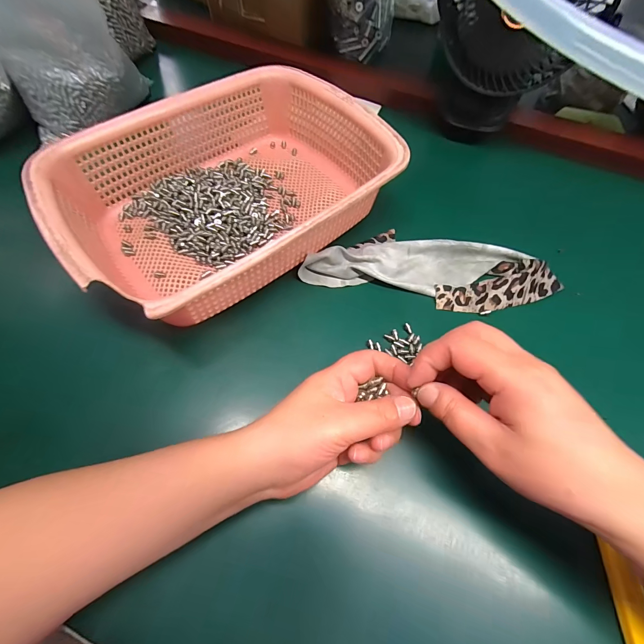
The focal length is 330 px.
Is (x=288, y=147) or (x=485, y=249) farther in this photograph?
(x=288, y=147)

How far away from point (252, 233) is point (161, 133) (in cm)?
13.6

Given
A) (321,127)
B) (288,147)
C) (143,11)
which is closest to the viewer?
(321,127)

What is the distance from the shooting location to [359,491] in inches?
9.49

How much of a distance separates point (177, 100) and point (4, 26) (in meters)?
0.209

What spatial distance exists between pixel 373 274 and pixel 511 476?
199mm

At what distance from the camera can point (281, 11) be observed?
44.7 cm

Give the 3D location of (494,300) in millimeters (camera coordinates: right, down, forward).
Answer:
(167, -21, 321)

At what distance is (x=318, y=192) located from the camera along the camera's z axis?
37.5 centimetres

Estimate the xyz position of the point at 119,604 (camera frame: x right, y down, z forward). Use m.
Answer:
(-0.119, 0.166, 0.194)

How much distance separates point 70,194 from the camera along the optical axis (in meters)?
0.297

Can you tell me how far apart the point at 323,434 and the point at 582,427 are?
0.133 metres

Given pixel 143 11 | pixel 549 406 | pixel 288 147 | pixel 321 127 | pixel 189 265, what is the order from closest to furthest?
1. pixel 549 406
2. pixel 189 265
3. pixel 321 127
4. pixel 288 147
5. pixel 143 11

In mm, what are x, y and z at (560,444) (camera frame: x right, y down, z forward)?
(116, 60, 162)

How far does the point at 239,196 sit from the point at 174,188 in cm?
6.9

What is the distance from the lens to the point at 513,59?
0.376 meters

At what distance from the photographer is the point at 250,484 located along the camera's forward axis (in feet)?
0.636

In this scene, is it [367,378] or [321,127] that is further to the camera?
[321,127]

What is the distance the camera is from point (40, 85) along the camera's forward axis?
34.3 cm

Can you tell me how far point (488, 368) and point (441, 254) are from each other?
0.188 meters

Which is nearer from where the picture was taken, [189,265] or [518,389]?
[518,389]

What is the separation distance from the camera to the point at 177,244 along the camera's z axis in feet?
1.056

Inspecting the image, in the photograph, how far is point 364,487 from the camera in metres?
0.242
